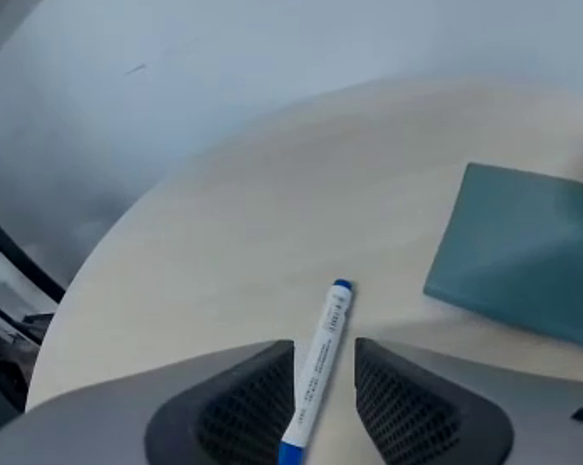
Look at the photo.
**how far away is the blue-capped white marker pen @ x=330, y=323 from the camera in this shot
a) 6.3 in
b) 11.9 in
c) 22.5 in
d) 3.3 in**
a) 6.3 in

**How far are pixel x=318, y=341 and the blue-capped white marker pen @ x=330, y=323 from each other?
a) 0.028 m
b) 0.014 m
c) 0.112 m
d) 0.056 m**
b) 0.014 m

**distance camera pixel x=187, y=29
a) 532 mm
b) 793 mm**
a) 532 mm

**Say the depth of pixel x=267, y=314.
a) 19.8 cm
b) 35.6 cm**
a) 19.8 cm

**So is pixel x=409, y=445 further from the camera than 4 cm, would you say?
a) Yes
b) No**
a) Yes

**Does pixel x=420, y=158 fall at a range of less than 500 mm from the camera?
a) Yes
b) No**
a) Yes

